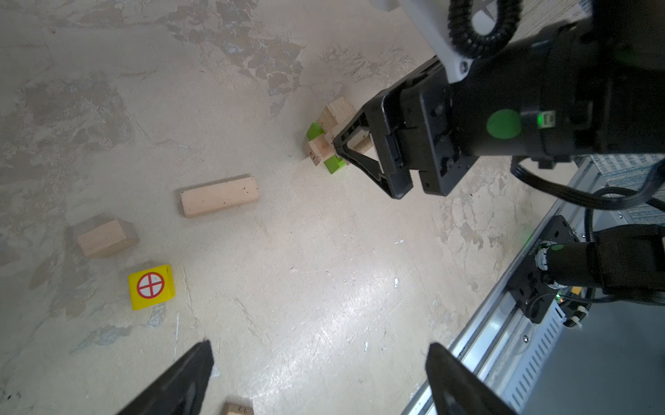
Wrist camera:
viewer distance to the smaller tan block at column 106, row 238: 19.5 centimeters
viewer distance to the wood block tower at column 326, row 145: 26.3 centimeters
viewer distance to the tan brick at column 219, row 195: 24.4 centimeters
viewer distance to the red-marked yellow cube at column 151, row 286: 20.6 centimeters
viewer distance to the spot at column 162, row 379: 6.9 centimeters
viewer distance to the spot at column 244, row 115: 28.6 centimeters
